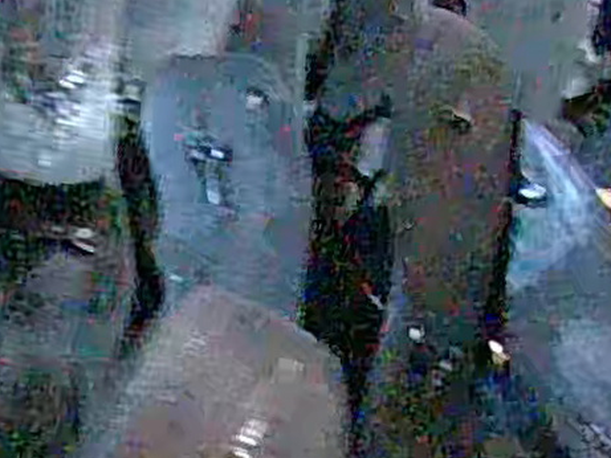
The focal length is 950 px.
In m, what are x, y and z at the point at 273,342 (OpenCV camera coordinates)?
(-0.016, 0.059, 0.492)

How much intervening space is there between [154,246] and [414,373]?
0.511 ft

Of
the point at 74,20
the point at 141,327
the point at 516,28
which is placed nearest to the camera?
the point at 141,327

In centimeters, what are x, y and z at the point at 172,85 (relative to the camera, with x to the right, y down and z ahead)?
(-7.4, -8.0, 52.8)

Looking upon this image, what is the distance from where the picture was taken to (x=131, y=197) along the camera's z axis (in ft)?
1.637

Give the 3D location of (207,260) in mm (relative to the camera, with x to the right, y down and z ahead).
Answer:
(-51, 16, 497)

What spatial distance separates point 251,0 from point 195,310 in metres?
0.210

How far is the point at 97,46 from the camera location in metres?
0.534

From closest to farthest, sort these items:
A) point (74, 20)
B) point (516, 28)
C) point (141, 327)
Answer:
point (141, 327) < point (74, 20) < point (516, 28)

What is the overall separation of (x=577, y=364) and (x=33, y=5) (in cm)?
36.7

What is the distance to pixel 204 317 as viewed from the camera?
0.491m

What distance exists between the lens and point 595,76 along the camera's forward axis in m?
0.658

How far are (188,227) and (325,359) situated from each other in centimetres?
10.0

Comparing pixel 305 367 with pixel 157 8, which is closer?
pixel 305 367

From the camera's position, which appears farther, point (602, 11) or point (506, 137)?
point (602, 11)

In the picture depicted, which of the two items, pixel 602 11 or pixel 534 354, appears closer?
pixel 534 354

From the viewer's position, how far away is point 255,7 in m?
0.586

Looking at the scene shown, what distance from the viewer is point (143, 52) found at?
21.30 inches

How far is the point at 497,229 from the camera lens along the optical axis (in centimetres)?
54.6

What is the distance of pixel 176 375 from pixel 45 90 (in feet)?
0.552

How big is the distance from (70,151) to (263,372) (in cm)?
15.3

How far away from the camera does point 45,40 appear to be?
1.724 ft

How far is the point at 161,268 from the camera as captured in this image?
0.494 meters
